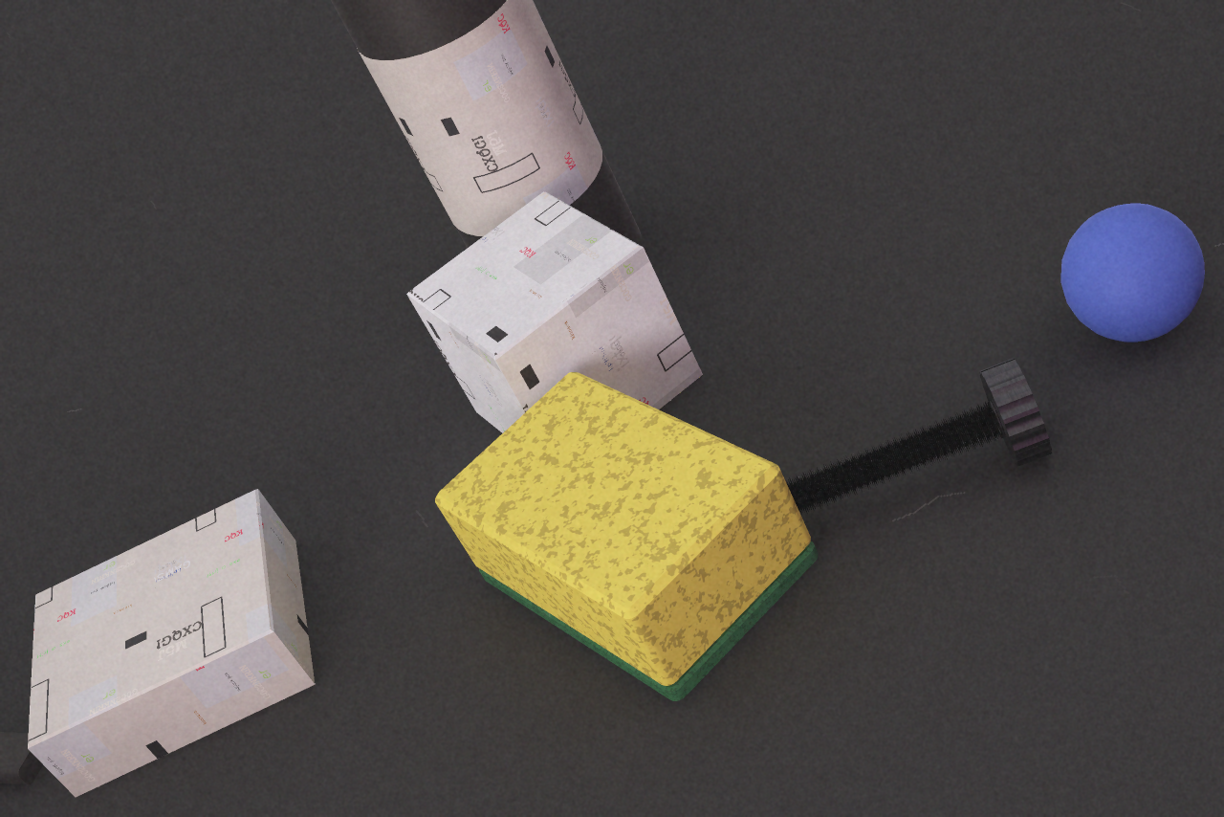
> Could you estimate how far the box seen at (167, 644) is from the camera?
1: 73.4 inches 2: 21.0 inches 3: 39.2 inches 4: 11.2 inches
2
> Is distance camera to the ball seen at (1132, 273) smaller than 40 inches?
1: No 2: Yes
2
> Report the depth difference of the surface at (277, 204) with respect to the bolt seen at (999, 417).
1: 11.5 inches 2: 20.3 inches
1
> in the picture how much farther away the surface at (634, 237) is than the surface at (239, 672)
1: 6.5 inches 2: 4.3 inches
2
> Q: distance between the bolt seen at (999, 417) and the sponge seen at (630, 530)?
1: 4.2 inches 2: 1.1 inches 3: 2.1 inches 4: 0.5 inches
1
